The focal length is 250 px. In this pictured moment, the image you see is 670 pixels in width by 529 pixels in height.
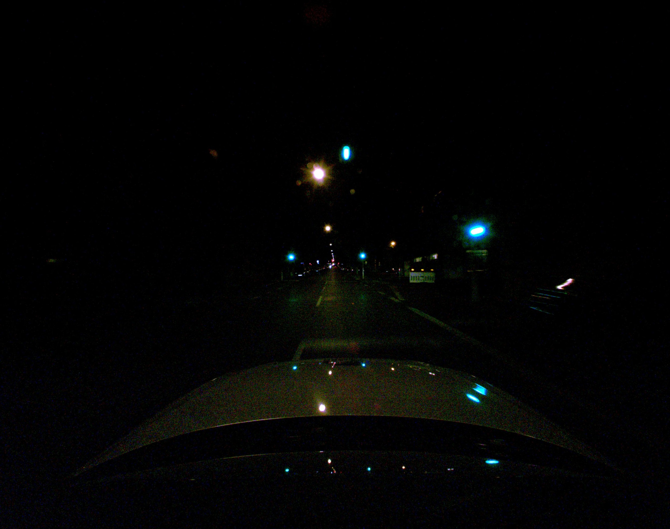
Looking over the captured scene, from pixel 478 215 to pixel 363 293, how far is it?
23.6 feet

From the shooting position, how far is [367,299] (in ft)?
38.3

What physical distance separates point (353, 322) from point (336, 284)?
49.3 ft

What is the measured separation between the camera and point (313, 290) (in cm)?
1654

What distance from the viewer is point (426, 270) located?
89.1 feet

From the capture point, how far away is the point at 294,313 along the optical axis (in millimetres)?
8300

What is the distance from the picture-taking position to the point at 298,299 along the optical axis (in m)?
12.2

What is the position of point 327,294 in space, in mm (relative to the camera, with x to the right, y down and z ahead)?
(-661, 1724, 14070)

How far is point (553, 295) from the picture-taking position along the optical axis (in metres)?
3.13

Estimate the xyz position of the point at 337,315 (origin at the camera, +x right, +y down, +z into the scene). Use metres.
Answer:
(-0.06, 1.61, 7.80)

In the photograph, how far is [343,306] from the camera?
9410 millimetres

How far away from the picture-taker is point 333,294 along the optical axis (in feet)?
44.7

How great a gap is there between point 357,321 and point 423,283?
1539 cm

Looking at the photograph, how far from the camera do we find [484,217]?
9.38 meters

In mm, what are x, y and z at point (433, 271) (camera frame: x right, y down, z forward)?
(9426, 826, 25102)
